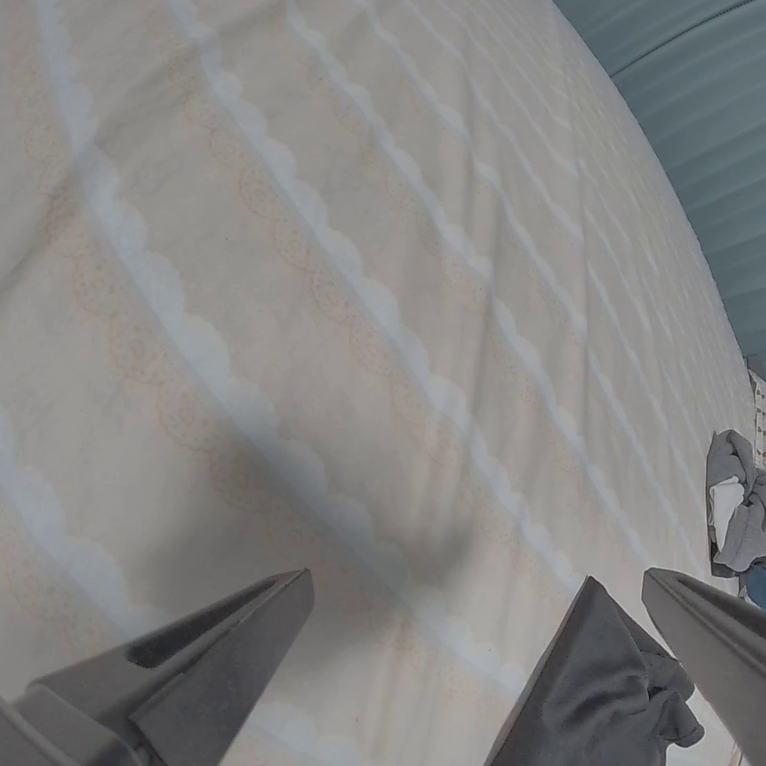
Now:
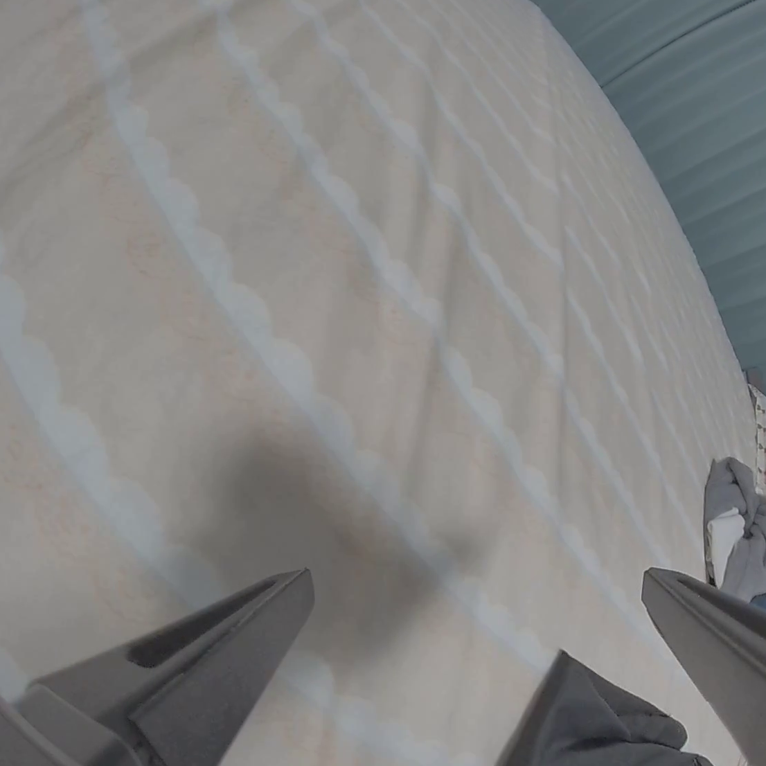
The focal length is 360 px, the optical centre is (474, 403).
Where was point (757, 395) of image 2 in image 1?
[756, 381]
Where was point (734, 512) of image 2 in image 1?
[734, 480]
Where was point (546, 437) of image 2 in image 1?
[573, 384]
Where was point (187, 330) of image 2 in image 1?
[295, 262]
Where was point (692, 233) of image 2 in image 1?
[695, 222]
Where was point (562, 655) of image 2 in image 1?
[588, 582]
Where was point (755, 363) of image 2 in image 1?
[755, 350]
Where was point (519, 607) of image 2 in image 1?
[555, 529]
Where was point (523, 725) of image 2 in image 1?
[559, 643]
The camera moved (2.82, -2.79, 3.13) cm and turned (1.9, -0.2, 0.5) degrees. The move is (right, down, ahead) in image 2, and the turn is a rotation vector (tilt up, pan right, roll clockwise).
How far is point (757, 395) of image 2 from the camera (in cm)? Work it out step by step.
In image 1: (756, 381)
Lens distortion: too large to triangulate
Depth ≈ 114.8 cm
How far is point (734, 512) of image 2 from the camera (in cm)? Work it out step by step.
In image 1: (734, 480)
Lens distortion: too large to triangulate
Depth ≈ 45.2 cm
